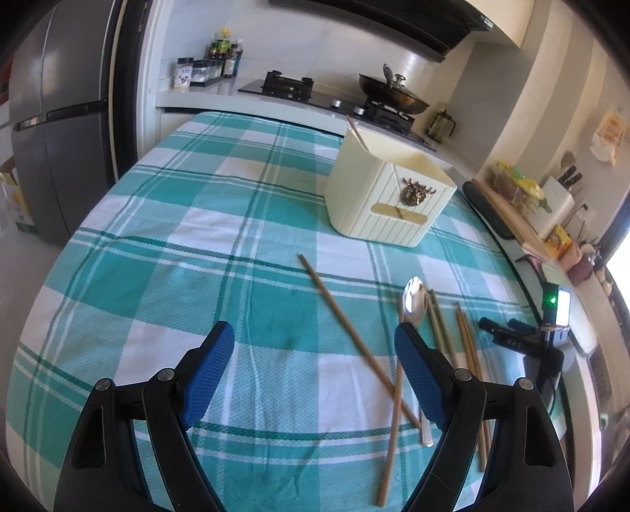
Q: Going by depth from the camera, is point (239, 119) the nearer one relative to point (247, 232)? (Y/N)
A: N.
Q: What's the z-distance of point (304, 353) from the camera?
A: 21.0cm.
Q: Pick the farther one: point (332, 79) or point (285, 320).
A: Point (332, 79).
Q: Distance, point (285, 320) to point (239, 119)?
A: 58.8cm.
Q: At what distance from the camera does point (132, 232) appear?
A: 23.5cm.
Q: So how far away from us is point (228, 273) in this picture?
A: 24.4cm.
